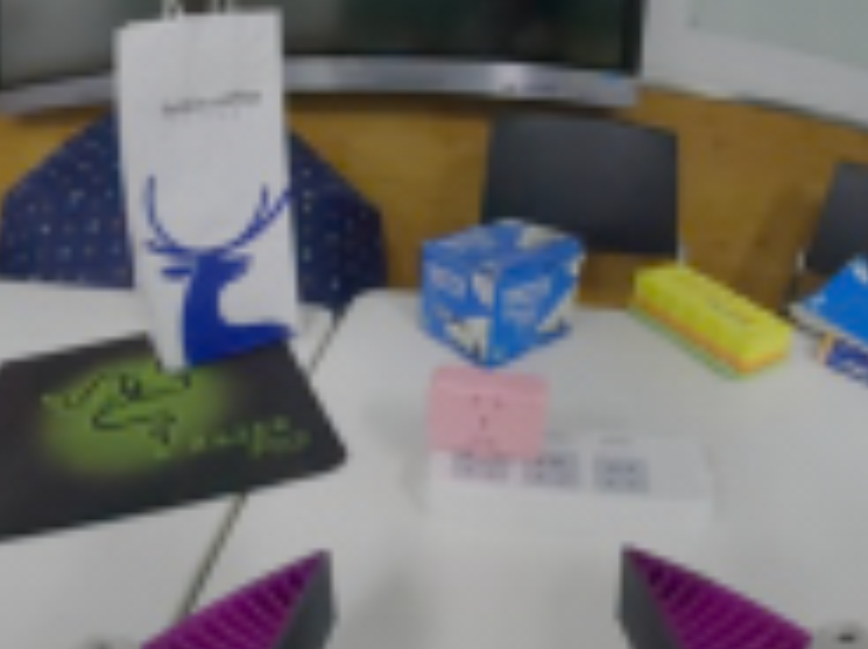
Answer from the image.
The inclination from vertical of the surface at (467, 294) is 1°.
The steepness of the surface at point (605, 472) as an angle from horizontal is 2°.
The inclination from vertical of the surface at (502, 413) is 5°.
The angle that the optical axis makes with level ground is 28°.
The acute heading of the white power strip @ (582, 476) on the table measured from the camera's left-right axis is 7°.
